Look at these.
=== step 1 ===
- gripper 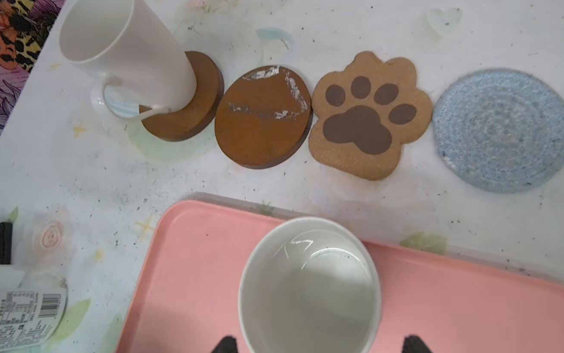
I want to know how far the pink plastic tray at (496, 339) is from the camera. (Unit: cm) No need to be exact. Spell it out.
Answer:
nineteen centimetres
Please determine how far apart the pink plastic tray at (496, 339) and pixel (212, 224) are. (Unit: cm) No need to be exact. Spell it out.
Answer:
twenty-six centimetres
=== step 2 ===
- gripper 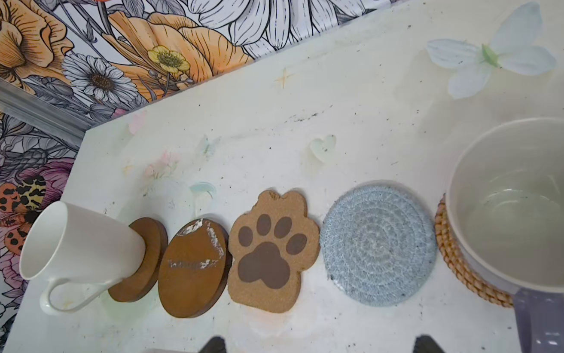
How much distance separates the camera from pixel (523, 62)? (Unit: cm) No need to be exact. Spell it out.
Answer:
twenty-four centimetres
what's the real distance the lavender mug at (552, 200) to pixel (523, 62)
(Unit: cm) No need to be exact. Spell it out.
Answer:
thirteen centimetres
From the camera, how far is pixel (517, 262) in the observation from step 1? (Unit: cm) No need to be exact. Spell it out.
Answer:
twenty centimetres
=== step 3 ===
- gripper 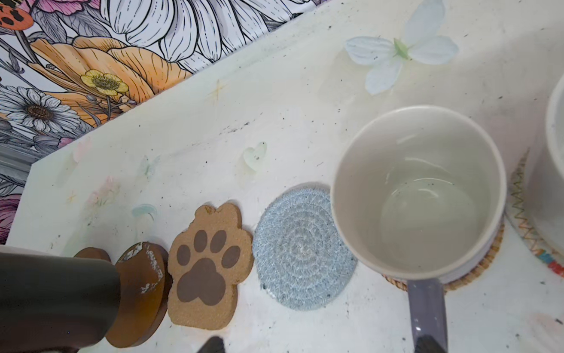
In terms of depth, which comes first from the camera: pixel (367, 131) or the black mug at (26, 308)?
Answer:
pixel (367, 131)
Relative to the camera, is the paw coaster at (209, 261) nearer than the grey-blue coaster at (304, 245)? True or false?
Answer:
false
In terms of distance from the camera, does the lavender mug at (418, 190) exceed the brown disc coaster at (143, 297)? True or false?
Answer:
false
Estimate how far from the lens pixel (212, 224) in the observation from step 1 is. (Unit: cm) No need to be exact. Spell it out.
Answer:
thirty centimetres
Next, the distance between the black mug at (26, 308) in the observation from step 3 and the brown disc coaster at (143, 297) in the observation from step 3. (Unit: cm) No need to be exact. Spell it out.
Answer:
eleven centimetres
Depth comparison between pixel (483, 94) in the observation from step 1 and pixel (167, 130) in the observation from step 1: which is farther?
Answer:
pixel (167, 130) in the observation from step 1
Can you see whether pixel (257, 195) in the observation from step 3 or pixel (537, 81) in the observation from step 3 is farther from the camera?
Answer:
pixel (257, 195) in the observation from step 3
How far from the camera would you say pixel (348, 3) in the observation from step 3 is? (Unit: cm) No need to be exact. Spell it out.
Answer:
thirty-four centimetres
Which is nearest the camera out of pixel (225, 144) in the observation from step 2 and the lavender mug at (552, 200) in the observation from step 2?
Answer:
the lavender mug at (552, 200) in the observation from step 2
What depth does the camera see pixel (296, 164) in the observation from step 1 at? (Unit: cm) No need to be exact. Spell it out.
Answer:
twenty-nine centimetres
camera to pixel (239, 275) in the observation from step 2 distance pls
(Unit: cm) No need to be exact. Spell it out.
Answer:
thirty-two centimetres
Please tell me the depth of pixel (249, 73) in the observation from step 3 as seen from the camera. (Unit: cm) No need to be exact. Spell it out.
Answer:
thirty-nine centimetres
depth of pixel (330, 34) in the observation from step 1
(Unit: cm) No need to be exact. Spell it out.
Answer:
thirty-two centimetres
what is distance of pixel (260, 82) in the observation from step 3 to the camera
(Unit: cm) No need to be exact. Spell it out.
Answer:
thirty-eight centimetres
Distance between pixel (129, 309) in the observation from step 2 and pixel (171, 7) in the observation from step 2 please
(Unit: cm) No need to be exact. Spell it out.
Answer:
thirty-nine centimetres
